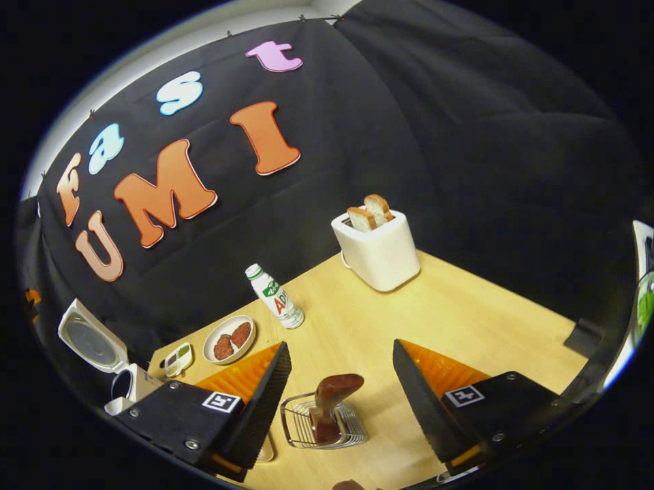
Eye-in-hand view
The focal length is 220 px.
[request] How far does the point at x=358, y=111 sit from the pale wooden tabletop at x=443, y=320, in m?
[reply] The distance is about 0.798 m.
[request] Camera distance of the point at x=369, y=255, in m?
[reply] Depth: 0.413 m.
[request] the camera and the pale wooden tabletop at x=443, y=320 more than 0.6 m apart?
[reply] no
[request] depth from camera for the white plastic bottle at x=274, y=297
Answer in m.
[reply] Maybe 0.459 m.
